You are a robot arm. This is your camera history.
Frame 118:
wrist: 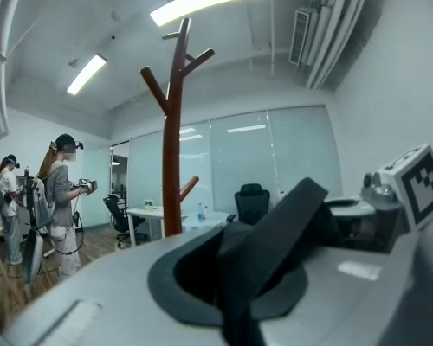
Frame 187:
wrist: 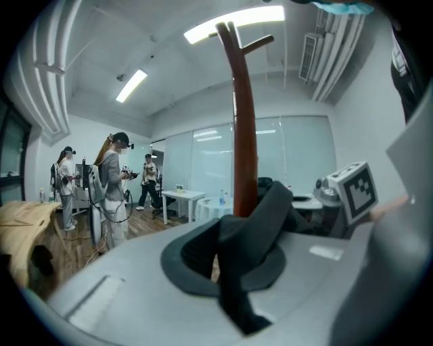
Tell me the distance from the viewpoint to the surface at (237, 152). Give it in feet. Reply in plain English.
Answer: Looking through the camera, the surface at (237, 152) is about 0.4 feet away.
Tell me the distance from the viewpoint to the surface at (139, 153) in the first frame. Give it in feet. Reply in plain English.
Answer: Looking through the camera, the surface at (139, 153) in the first frame is about 9.5 feet away.
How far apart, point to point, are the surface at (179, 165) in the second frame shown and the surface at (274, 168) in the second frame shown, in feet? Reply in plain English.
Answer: The direct distance between the surface at (179, 165) in the second frame shown and the surface at (274, 168) in the second frame shown works out to 7.9 feet.
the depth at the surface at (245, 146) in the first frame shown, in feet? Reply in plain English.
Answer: The surface at (245, 146) in the first frame shown is at a depth of 7.3 feet.
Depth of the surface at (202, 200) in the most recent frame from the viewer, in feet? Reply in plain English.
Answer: The surface at (202, 200) in the most recent frame appears at a camera distance of 5.6 feet.
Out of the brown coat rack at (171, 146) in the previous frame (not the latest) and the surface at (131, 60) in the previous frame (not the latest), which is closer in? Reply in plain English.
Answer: When the brown coat rack at (171, 146) in the previous frame (not the latest) and the surface at (131, 60) in the previous frame (not the latest) are compared by distance to the camera, the closer is the brown coat rack at (171, 146) in the previous frame (not the latest).
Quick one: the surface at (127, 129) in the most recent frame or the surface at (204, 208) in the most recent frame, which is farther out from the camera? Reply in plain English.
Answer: Between the surface at (127, 129) in the most recent frame and the surface at (204, 208) in the most recent frame, the one that lies farther from the camera is the surface at (127, 129) in the most recent frame.
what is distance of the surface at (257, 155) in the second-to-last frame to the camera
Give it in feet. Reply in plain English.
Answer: The surface at (257, 155) in the second-to-last frame lies at roughly 7.0 feet from the camera.
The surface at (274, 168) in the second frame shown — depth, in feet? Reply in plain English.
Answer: The surface at (274, 168) in the second frame shown lies at roughly 6.2 feet from the camera.
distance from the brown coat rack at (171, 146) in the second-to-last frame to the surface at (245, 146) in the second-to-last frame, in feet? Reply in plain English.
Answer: The estimated distance from the surface at (245, 146) in the second-to-last frame to the brown coat rack at (171, 146) in the second-to-last frame is 6.9 feet.
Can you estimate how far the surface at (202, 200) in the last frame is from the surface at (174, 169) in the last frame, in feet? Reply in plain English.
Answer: Going straight from the surface at (174, 169) in the last frame to the surface at (202, 200) in the last frame covers 5.6 feet.
